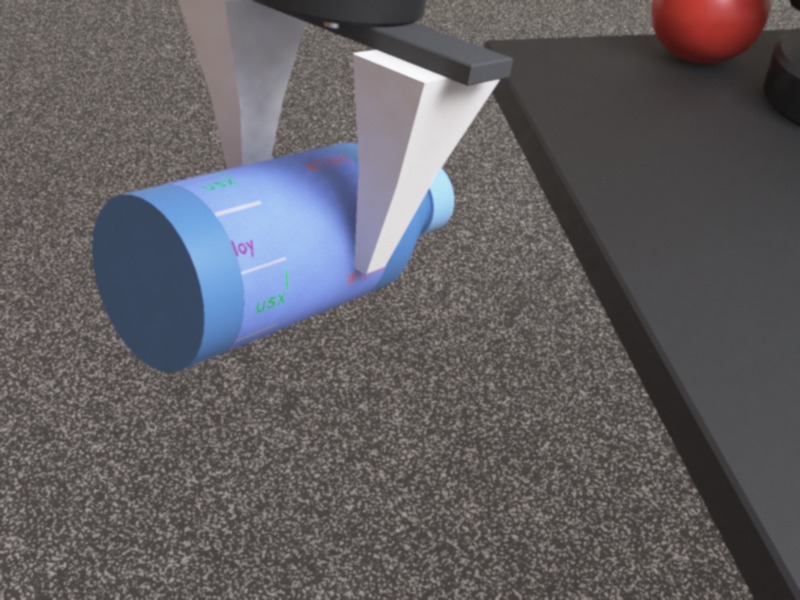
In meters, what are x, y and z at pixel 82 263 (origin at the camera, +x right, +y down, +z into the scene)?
(-0.718, -0.082, 2.098)

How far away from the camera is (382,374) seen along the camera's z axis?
5.962ft

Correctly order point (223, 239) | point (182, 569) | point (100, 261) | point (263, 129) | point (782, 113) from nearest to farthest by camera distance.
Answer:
point (223, 239), point (100, 261), point (263, 129), point (782, 113), point (182, 569)

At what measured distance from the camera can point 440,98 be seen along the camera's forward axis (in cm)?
26.7

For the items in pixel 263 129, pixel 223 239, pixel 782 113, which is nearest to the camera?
pixel 223 239

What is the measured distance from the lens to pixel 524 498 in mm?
1573

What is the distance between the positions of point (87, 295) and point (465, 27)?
184.8cm

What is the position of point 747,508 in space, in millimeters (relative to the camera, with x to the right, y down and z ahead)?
(132, 79, 352)

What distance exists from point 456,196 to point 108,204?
2104 mm

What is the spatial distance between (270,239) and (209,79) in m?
0.076

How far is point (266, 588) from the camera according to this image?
1.421 m

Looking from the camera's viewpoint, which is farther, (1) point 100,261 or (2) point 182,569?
(2) point 182,569

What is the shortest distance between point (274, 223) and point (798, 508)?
224 mm

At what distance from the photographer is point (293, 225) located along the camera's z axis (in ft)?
0.964

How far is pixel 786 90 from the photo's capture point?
607mm

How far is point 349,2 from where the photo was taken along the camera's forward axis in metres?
0.266

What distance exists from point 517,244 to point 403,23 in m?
1.934

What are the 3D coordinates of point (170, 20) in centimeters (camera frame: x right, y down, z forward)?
(-81.5, -99.3, 329.7)

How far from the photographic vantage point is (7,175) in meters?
2.405

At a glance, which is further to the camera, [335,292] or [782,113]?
[782,113]

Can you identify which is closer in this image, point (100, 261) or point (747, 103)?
point (100, 261)

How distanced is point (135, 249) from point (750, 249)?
0.338 m

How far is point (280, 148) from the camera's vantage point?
2.551 m
